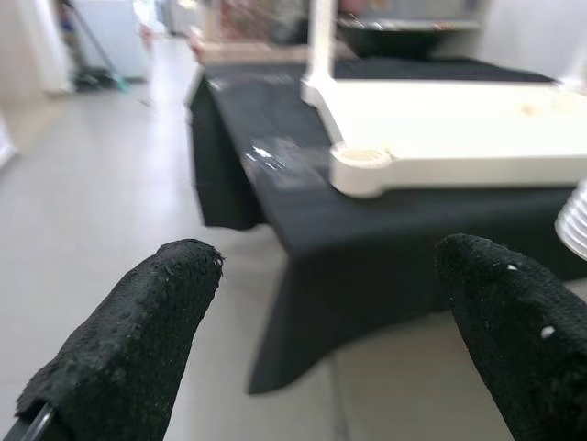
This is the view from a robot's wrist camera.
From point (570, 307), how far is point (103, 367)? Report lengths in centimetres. Somewhere around 7.7 cm.
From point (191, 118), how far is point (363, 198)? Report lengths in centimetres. Somewhere around 85.9 cm.
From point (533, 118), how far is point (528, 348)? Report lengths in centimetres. Somewhere around 71.3 cm.
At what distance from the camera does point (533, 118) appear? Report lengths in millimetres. Looks like 643 mm.
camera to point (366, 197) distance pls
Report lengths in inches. 15.9 in.
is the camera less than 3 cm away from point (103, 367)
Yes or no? No.
